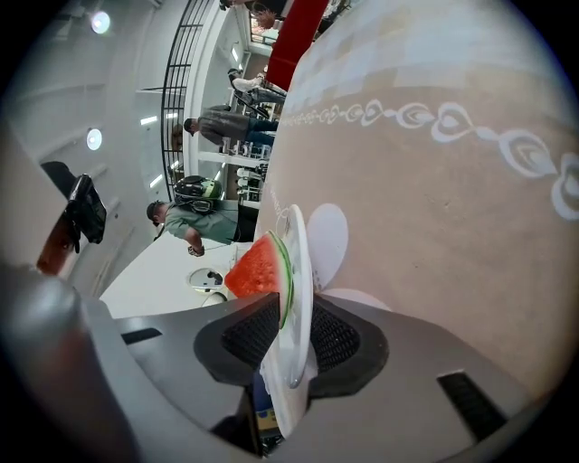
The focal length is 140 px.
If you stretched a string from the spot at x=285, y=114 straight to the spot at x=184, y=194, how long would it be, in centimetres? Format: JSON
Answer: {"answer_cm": 109.6}
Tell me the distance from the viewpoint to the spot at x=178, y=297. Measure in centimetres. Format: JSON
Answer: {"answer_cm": 164.2}
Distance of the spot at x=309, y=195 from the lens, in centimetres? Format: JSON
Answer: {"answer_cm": 14.0}
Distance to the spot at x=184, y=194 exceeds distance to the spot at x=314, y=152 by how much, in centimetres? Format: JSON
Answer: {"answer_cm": 80.3}
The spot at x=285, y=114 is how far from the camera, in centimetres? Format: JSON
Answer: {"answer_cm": 25.1}
